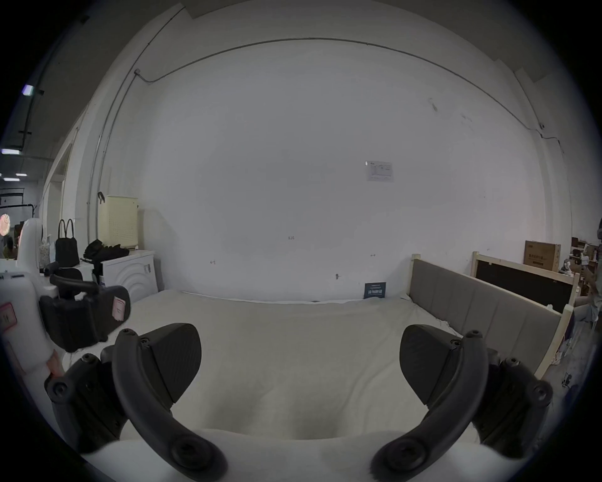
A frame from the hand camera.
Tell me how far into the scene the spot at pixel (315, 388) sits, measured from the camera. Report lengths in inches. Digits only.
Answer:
18.7
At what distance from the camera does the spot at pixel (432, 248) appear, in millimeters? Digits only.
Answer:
1231
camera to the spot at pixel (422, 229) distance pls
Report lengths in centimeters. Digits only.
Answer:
122.4
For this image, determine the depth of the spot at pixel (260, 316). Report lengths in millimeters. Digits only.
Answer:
996
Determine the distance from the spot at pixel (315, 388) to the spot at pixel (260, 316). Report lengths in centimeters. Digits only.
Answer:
60.3
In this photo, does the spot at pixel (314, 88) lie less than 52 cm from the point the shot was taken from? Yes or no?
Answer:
no
